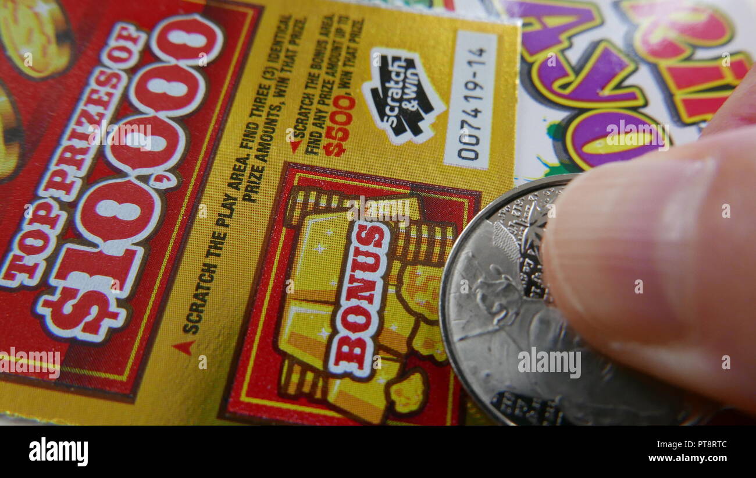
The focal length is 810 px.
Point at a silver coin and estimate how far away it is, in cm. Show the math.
Pixel: (534, 331)
Edges: (462, 234), (607, 424)
Span in pixels = √((607 − 462)² + (424 − 234)²) = 239 px
Physical span ≈ 2.0 cm
Distance = focal length × physical span ÷ span in pixels = 810 × 2.0 ÷ 239 = 6.8 cm
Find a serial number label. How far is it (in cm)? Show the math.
Pixel: (471, 100)
Edges: (465, 166), (477, 33)
Span in pixels = √((477 − 465)² + (166 − 33)²) = 134 px
Physical span ≈ 1.4 cm
Distance = focal length × physical span ÷ span in pixels = 810 × 1.4 ÷ 134 = 8.5 cm
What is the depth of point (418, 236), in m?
0.075
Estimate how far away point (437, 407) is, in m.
0.069
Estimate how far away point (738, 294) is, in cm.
5.4
